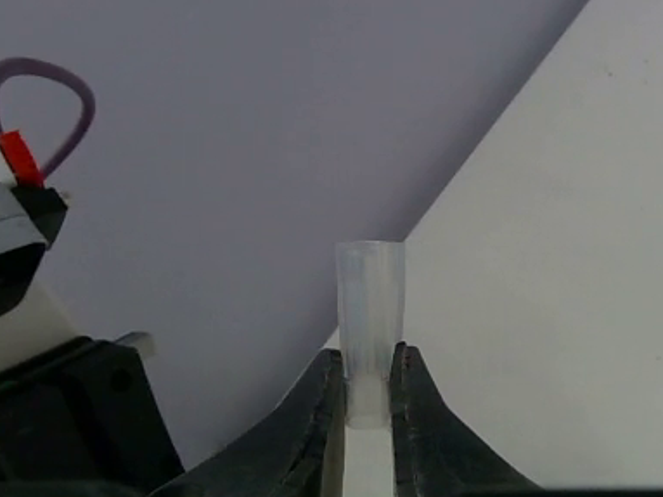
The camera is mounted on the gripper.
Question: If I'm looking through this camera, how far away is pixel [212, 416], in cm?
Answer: ~78.7 cm

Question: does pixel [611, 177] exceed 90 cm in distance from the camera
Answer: no

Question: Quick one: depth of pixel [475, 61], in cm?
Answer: ~72.9 cm

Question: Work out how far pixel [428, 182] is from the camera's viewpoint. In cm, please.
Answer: ~75.8 cm

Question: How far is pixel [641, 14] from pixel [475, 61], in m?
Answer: ~0.177 m

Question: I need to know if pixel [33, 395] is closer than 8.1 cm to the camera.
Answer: no

